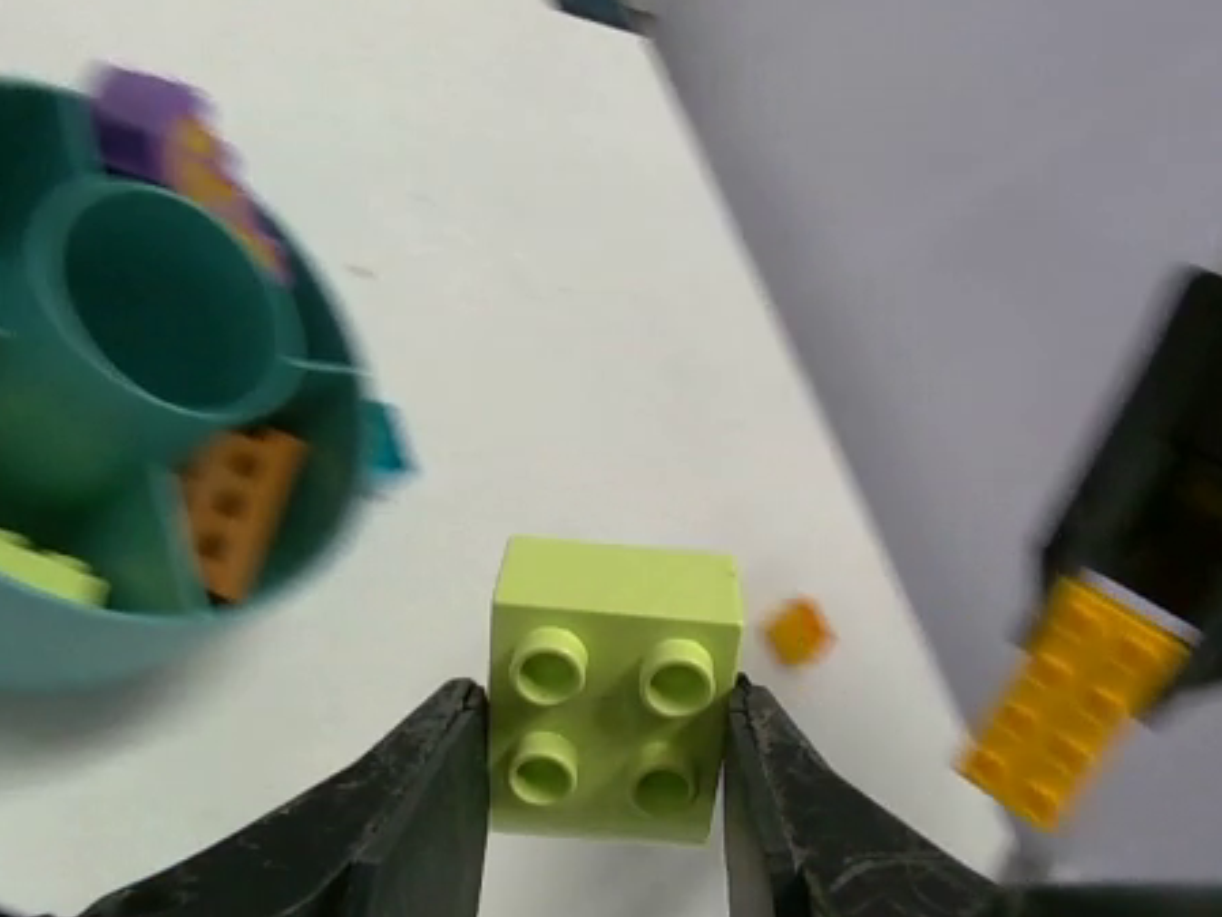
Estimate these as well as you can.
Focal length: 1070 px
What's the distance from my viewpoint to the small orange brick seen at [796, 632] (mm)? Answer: Around 629 mm
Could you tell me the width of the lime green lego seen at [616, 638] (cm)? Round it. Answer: Around 3 cm
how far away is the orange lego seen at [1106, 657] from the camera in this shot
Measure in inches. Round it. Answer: Around 11 in
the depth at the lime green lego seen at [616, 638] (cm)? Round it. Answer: Around 14 cm
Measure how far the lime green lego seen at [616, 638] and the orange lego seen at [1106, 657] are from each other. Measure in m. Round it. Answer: Around 0.20 m
